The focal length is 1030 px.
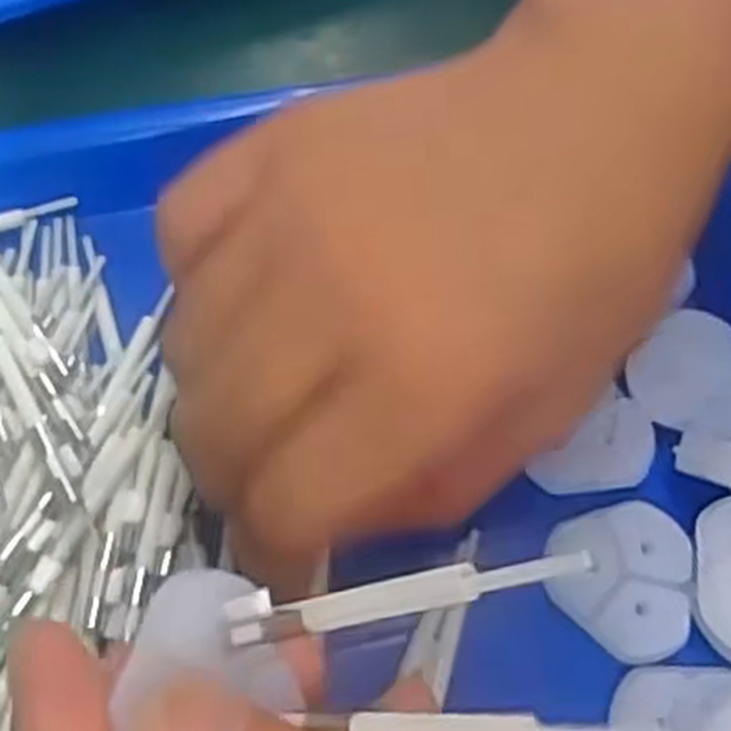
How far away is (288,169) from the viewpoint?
0.22 m

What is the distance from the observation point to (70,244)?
0.30 m

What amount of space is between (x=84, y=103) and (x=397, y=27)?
0.402 feet

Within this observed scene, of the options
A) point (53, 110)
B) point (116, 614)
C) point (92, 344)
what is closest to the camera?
point (116, 614)

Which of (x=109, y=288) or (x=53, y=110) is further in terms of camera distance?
(x=53, y=110)

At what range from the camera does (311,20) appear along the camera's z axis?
37.1 cm

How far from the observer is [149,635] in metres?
0.17

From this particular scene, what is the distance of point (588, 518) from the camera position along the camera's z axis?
0.898 feet

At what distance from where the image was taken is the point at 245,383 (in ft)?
0.71

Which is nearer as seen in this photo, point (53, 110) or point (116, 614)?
point (116, 614)

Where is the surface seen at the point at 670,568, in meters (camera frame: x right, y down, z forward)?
(0.076, 0.049, 0.269)

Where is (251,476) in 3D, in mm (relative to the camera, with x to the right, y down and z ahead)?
(-24, 22, 217)

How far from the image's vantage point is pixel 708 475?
271 mm

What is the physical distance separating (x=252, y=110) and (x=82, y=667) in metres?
0.19

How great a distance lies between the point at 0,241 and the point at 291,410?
0.448 feet

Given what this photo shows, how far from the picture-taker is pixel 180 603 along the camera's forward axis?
17.5 cm

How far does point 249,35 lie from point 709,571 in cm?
23.8

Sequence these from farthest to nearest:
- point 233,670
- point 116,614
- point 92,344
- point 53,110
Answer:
point 53,110, point 92,344, point 116,614, point 233,670

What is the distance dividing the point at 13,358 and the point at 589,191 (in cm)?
15.4

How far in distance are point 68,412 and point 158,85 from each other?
0.520ft

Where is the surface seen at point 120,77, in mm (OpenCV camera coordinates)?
(-90, -105, 362)

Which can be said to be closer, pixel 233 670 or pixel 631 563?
pixel 233 670

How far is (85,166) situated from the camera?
0.29 metres
